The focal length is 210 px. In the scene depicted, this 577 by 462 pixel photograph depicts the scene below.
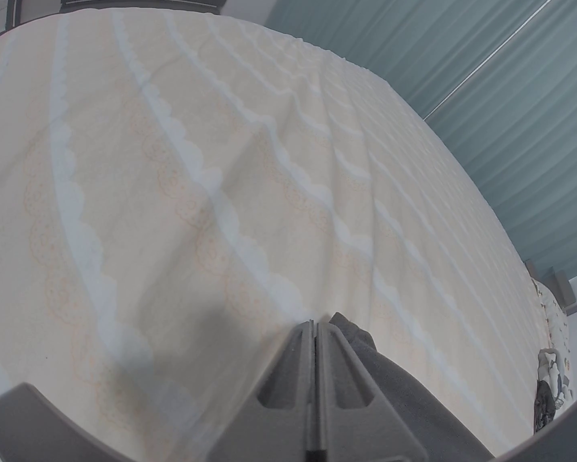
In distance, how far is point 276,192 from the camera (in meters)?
0.146

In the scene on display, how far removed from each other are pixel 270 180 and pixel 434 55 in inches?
59.93

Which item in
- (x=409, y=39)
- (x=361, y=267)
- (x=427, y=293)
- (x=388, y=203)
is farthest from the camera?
(x=409, y=39)

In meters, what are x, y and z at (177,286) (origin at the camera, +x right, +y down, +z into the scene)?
(-0.052, 0.026, 0.091)

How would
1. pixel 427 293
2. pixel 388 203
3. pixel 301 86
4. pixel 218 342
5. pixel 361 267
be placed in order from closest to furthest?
pixel 218 342 → pixel 361 267 → pixel 427 293 → pixel 388 203 → pixel 301 86

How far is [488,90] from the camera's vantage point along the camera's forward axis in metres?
0.725

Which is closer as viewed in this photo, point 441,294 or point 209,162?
point 209,162

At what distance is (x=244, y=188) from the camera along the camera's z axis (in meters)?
0.134

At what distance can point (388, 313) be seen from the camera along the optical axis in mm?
144

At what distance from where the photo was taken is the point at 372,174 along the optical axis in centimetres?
23.0

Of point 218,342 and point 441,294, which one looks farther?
point 441,294

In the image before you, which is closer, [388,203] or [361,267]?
[361,267]

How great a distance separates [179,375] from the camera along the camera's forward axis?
0.244 feet

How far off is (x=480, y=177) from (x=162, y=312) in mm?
1639

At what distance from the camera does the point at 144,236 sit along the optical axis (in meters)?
0.092

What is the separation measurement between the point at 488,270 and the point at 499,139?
46.83 inches

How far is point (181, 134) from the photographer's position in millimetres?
128

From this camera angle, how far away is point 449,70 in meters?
0.819

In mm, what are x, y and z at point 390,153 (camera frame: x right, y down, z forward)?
(164, -126, 301)

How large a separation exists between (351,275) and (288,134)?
0.447 feet

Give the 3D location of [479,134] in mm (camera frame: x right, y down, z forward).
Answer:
(1172, -593, 892)

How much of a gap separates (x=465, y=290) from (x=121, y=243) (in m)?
0.357
